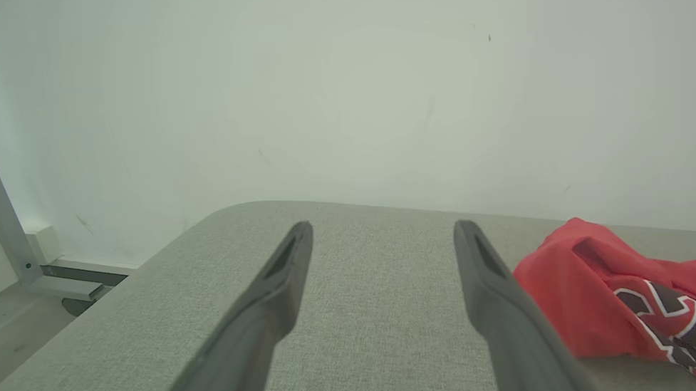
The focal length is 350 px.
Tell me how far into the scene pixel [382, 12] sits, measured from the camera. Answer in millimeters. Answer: Its depth is about 585 millimeters.
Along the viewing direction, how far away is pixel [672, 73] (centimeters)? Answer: 52.1 centimeters from the camera.
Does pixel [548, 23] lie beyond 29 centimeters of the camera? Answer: Yes.
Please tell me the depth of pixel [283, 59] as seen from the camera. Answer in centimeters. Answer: It's roughly 64.1 centimeters from the lens.
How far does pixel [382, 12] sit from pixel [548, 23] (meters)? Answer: roughly 0.267 meters
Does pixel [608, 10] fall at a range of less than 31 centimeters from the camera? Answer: No.
